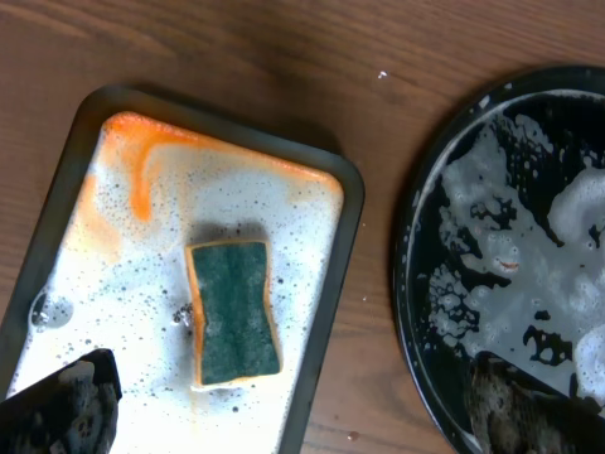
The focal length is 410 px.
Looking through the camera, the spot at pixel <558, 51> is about 36.5 centimetres away.
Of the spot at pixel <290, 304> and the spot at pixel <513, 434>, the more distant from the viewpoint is the spot at pixel <290, 304>.
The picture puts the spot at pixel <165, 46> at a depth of 29.7 centimetres.
